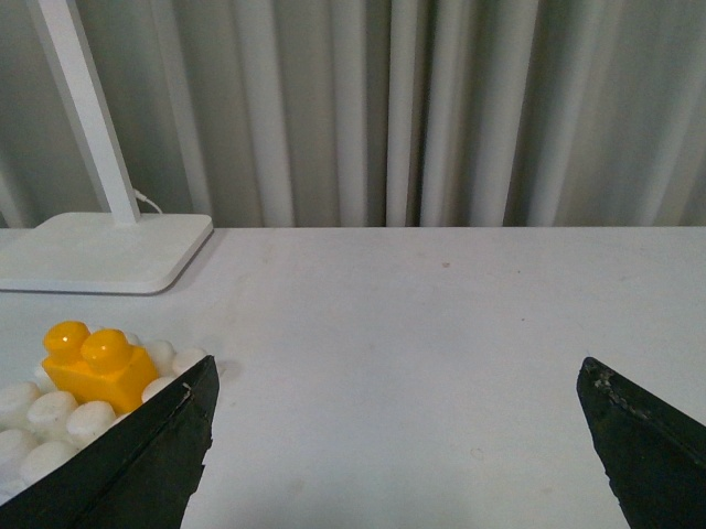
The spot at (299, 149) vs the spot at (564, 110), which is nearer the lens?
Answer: spot at (564, 110)
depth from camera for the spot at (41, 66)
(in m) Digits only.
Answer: 0.512
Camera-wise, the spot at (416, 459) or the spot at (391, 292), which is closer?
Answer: spot at (416, 459)
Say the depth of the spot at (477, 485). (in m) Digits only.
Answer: 0.254
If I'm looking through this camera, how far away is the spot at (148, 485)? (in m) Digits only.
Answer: 0.074
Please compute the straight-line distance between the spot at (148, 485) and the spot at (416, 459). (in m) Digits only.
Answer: 0.224
